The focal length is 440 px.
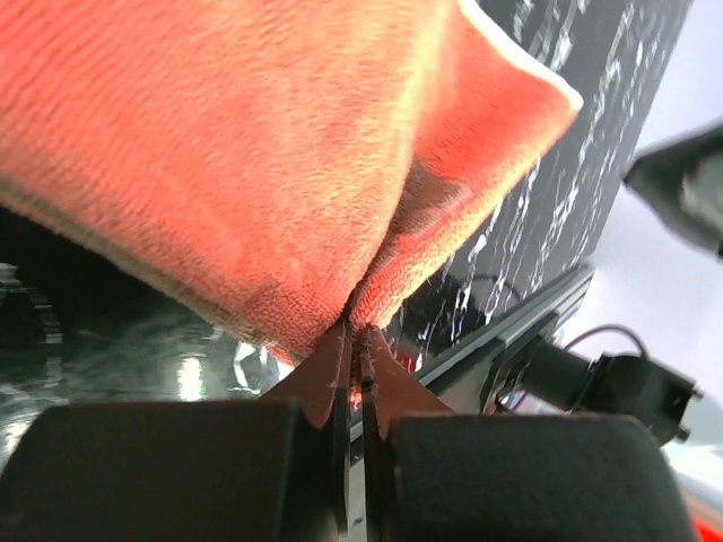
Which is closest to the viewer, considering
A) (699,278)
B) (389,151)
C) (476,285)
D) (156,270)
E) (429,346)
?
(156,270)

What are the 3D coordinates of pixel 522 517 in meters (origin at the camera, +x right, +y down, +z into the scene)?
(0.011, 0.016, 0.029)

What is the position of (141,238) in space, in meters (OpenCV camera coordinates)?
(-0.049, -0.008, 0.096)

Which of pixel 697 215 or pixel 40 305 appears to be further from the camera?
pixel 697 215

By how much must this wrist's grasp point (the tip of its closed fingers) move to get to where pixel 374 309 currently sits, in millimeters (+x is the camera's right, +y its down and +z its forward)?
(5, -8, -11)

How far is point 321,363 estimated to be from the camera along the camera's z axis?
101mm

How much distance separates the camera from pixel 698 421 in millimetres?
386

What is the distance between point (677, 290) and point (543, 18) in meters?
0.578

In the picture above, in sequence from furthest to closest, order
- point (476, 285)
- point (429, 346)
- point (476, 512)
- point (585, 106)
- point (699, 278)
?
1. point (699, 278)
2. point (585, 106)
3. point (476, 285)
4. point (429, 346)
5. point (476, 512)

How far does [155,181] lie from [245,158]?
0.081 feet

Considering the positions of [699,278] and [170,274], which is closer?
[170,274]

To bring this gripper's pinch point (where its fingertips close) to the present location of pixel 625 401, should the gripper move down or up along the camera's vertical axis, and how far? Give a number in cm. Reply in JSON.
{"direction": "down", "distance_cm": 9.8}

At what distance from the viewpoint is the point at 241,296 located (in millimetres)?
116

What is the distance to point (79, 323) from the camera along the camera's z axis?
0.103 metres

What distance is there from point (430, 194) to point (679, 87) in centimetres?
62.6

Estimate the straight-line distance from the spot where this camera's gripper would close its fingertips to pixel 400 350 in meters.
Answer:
0.105

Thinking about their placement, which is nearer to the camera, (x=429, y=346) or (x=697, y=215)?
(x=697, y=215)

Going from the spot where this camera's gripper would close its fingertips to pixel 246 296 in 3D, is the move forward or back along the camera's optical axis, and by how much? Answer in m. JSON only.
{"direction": "back", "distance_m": 0.032}

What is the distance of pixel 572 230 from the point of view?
18.75 inches

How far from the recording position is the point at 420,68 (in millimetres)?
146

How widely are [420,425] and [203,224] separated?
3.47 inches

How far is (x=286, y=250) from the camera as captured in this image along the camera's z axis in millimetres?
124

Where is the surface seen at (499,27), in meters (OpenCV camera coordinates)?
(0.062, -0.113, 0.199)

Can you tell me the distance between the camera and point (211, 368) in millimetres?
141

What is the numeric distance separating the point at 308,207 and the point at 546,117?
0.093 meters

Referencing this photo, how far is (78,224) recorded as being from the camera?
0.290 ft

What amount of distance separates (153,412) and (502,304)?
0.366 metres
